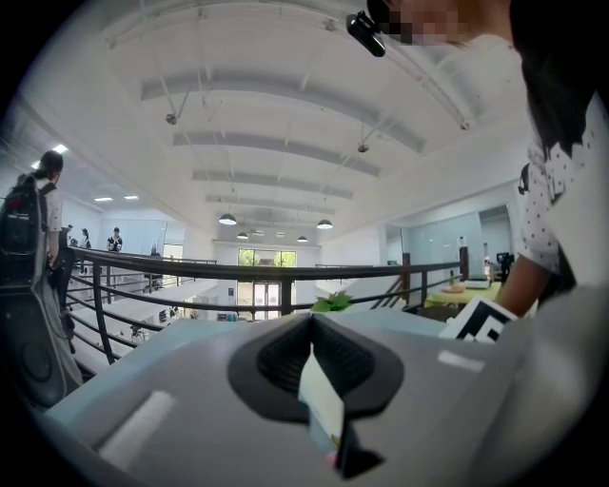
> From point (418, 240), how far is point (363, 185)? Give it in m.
~2.90 m.
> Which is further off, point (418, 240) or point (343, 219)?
Point (343, 219).
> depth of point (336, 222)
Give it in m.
~6.58 m.
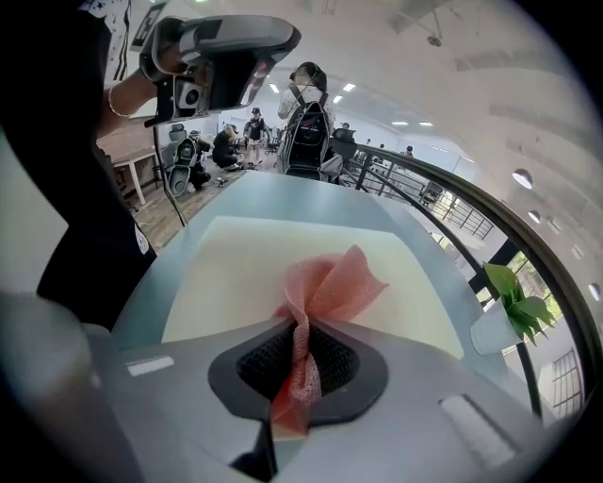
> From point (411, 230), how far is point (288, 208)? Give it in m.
~0.46 m.
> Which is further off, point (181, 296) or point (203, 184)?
Point (203, 184).
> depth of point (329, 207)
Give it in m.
~0.45 m.
